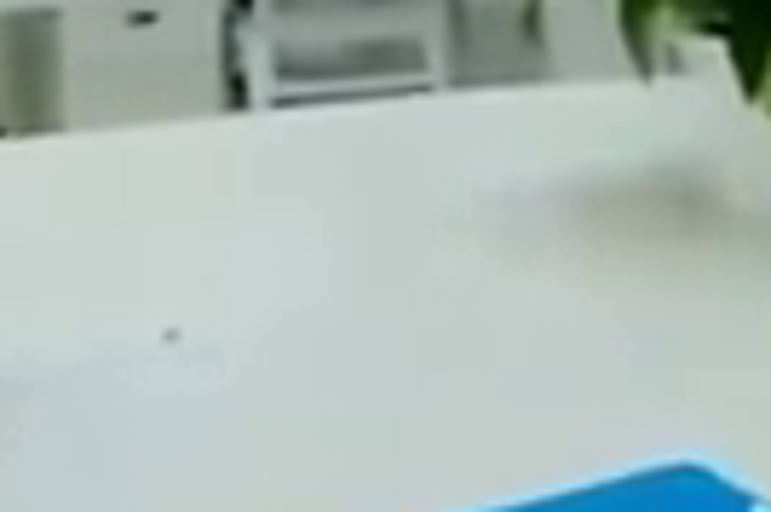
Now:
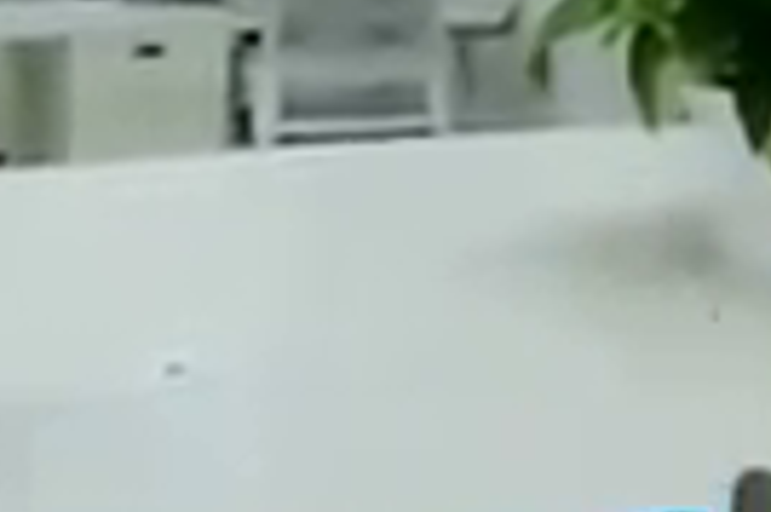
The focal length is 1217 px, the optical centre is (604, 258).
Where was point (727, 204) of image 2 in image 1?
[723, 152]
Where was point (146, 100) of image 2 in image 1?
[140, 68]
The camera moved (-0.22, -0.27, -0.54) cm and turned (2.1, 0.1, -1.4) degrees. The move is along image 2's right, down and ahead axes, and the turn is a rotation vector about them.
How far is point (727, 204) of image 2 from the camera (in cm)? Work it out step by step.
In image 1: (723, 152)
Lens distortion: small
Without the rotation = (723, 152) rotated by (-2.1, -0.1, 1.4) degrees = (723, 200)
Disparity in x = 723 − 727 = -4 px, too small to triangulate
Depth by eye ≈ 107.0 cm
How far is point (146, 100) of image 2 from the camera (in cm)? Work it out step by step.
In image 1: (140, 68)
Lens distortion: too large to triangulate
Depth by eye ≈ 259.8 cm
